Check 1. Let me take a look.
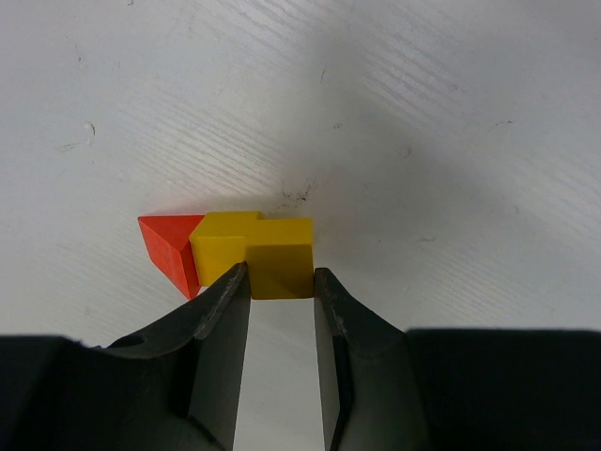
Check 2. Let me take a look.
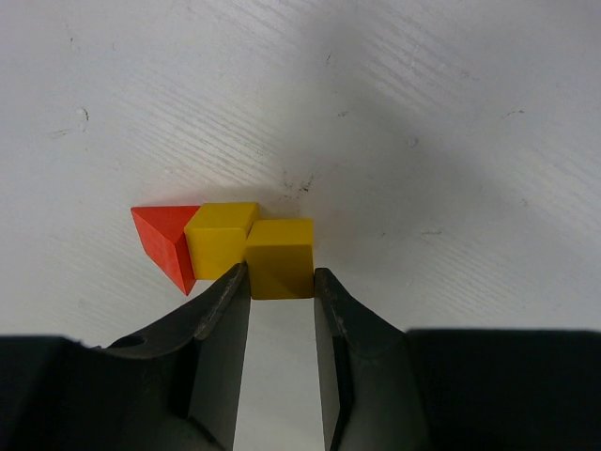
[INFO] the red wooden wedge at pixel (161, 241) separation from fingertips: 2.0 inches.
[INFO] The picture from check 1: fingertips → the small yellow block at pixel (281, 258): 0.4 inches.
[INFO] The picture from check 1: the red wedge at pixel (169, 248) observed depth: 6.0 inches.
